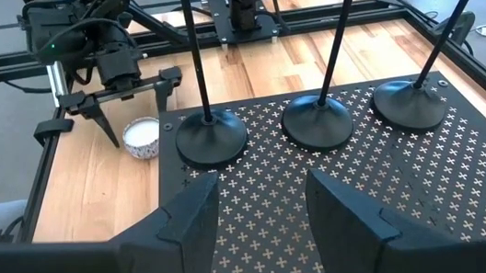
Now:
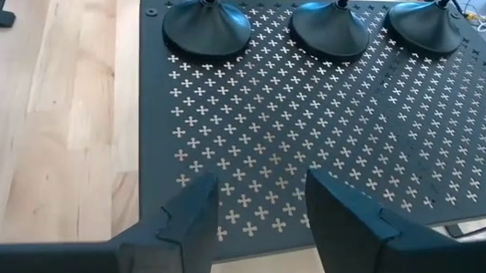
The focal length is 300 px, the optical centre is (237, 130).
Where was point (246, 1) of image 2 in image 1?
[244, 103]
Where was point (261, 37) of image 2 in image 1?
[258, 136]
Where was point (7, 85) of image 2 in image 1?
[68, 182]
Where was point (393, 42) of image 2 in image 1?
[379, 122]
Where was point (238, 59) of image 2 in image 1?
[238, 161]
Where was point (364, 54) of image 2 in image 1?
[351, 139]
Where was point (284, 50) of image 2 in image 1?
[278, 146]
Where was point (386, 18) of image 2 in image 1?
[371, 99]
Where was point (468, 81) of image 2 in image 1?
[456, 153]
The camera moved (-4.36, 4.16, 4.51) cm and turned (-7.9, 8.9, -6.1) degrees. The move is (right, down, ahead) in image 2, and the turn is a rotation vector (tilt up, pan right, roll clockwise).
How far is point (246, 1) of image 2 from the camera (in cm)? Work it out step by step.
Match in image 1: (244, 103)
Lens distortion: small
Without the rotation = (244, 103) rotated by (7.9, -8.9, 6.1) degrees = (202, 59)
Parallax in y = 59 - 1 = 58 px
Pixels from centre = 59 - 130 = -71 px
Depth = (focal length * move down - pixels from centre * move ahead) / parallax = (300 * 4.16 - (-71) * 4.51) / 58 = (1248 - (-320.21)) / 58 = 1568.21 / 58 = 27.0 cm
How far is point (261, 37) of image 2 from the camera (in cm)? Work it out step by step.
Match in image 1: (258, 136)
Lens distortion: small
Without the rotation = (258, 136) rotated by (7.9, -8.9, 6.1) degrees = (213, 94)
Parallax in y = 94 - 37 = 57 px
Pixels from centre = 94 - 130 = -36 px
Depth = (focal length * move down - pixels from centre * move ahead) / parallax = (300 * 4.16 - (-36) * 4.51) / 57 = (1248 - (-162.36)) / 57 = 1410.36 / 57 = 24.7 cm
